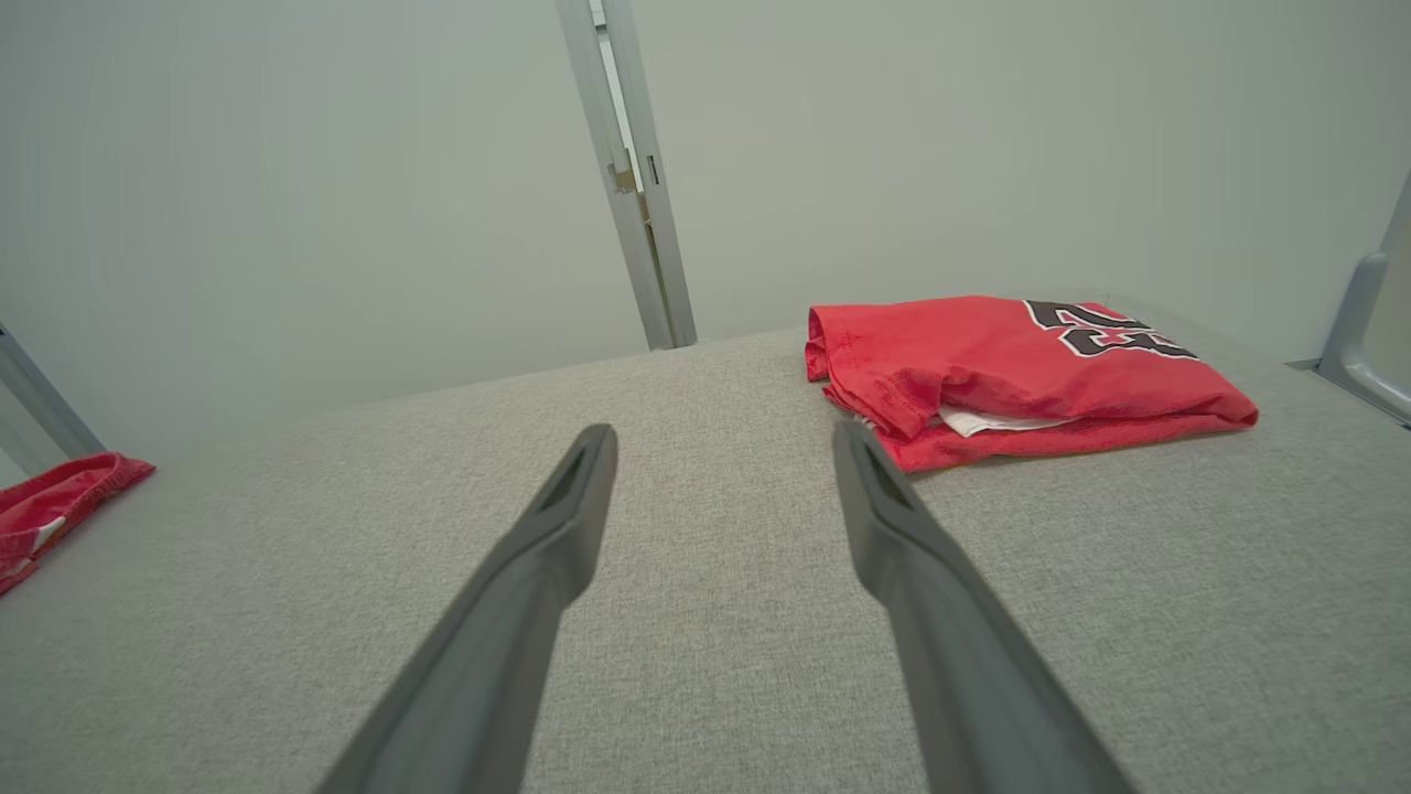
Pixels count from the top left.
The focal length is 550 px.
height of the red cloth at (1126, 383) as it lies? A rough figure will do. 0.05m
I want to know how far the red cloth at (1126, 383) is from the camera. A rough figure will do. 0.28m
